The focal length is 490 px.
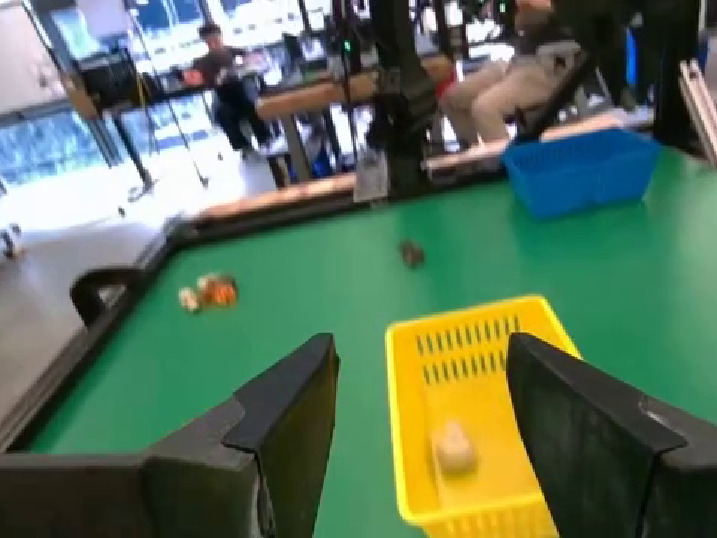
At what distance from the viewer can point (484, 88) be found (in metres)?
1.869

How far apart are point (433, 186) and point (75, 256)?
3.159 metres

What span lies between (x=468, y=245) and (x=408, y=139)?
20.7cm

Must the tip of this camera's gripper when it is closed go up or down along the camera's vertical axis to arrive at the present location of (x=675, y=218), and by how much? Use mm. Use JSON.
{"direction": "up", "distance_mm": 71}

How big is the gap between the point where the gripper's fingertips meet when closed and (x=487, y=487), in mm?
208

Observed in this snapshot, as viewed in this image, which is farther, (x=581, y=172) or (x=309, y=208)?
(x=309, y=208)

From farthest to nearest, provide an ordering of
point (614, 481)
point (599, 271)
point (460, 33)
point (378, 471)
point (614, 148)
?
point (460, 33)
point (614, 148)
point (599, 271)
point (378, 471)
point (614, 481)

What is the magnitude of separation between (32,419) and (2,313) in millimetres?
2770

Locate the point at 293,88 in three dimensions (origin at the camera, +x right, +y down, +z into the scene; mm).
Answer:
(-266, -742, 2011)

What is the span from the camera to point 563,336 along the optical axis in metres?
0.292

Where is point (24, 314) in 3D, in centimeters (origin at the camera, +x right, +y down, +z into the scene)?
(-173.9, 23.8, 256.6)

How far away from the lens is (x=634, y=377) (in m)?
0.321

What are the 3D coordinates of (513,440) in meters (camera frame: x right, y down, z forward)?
(0.097, 0.108, 0.299)

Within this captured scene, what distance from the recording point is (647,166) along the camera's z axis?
1.660ft

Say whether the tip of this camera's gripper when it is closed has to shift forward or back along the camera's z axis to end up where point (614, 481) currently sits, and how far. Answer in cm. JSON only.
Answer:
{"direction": "back", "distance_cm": 4.5}

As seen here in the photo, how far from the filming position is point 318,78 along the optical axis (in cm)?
209.8

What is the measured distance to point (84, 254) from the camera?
317.2 cm

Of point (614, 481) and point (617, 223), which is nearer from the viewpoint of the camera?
point (614, 481)

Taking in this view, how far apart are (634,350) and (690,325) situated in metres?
0.052

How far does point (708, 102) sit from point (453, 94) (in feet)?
4.894

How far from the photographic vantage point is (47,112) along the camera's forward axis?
152.57 inches

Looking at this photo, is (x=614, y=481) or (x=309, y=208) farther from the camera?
(x=309, y=208)

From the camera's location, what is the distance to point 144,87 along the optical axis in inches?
132.55

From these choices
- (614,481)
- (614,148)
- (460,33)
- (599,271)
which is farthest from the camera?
(460,33)

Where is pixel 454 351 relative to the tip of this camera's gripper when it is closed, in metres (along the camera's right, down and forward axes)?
(0.055, 0.039, 0.236)

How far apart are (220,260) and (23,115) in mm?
4203

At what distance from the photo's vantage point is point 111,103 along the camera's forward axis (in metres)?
3.346
